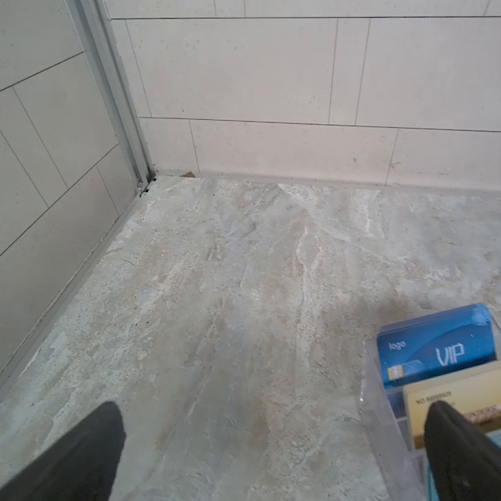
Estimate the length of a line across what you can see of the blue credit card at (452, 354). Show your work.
True size ≈ 8.7 cm
Endpoints: (381, 373), (494, 344)
Size in pixels = √((494 − 381)² + (373 − 344)²) = 117 px
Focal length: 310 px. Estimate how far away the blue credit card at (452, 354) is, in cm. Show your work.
Distance from the camera = focal length × true size / size in pixels = 310 × 8.7 / 117 = 23.1 cm
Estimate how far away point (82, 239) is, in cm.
44.1
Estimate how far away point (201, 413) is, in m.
0.258
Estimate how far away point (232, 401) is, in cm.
26.4
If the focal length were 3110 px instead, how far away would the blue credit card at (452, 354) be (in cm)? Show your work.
Distance from the camera = focal length × true size / size in pixels = 3110 × 8.7 / 117 = 231.3 cm
